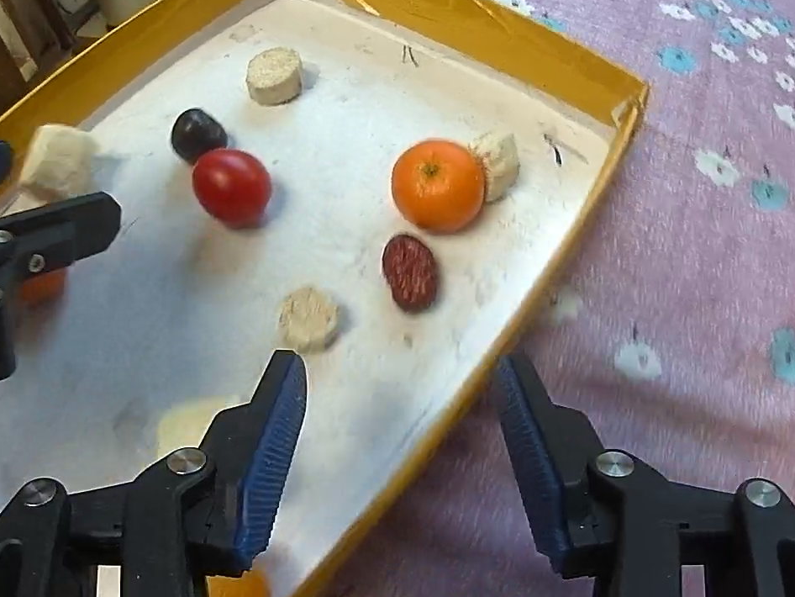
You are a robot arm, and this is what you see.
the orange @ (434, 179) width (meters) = 0.03
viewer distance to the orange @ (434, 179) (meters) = 0.18
